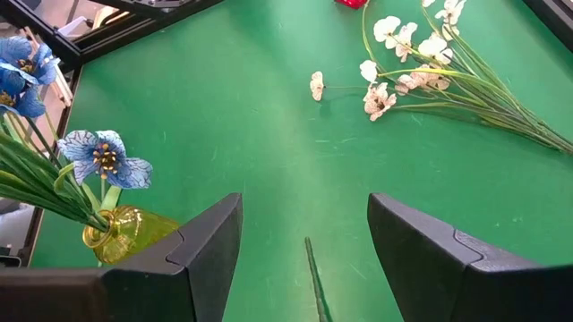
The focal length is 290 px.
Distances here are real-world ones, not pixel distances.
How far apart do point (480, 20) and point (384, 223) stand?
0.372 metres

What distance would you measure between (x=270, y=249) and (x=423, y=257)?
0.250 meters

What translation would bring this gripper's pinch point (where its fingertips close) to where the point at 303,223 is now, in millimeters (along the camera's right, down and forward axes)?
(9, 50, 199)

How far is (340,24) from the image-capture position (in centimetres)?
41.7

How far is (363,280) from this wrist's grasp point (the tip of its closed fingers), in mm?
192

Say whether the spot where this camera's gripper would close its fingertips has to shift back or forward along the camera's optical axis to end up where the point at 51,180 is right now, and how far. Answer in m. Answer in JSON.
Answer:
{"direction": "forward", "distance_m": 0.091}

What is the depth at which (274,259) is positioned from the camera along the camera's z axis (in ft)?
0.986

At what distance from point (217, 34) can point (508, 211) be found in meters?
0.486

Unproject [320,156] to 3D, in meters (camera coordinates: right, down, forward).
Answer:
(0.041, -0.003, 0.336)

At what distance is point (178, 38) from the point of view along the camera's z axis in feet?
1.795

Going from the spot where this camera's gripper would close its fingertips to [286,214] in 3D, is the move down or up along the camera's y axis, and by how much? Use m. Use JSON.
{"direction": "down", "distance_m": 0.043}

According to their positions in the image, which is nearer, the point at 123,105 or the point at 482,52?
the point at 482,52

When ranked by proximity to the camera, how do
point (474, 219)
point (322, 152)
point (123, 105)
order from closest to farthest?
point (474, 219) → point (322, 152) → point (123, 105)

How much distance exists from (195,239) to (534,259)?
0.282 meters

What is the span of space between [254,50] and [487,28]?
30.9 centimetres

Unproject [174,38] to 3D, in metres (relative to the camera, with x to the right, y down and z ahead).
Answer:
(-0.212, -0.230, 0.552)

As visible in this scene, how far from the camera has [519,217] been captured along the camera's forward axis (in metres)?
0.246

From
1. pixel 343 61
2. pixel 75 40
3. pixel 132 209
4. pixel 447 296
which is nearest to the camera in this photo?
pixel 447 296

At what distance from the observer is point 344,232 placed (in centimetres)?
29.0

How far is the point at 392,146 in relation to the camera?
1.023 feet

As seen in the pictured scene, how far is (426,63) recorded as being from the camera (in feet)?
1.051

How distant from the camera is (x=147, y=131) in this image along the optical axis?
455 millimetres

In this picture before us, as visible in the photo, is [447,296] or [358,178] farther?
[358,178]

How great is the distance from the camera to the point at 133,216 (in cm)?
28.9

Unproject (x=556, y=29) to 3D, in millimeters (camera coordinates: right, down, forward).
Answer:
(286, -135, 303)

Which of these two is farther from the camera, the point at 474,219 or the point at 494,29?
the point at 494,29

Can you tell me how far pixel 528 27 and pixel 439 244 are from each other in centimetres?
38.2
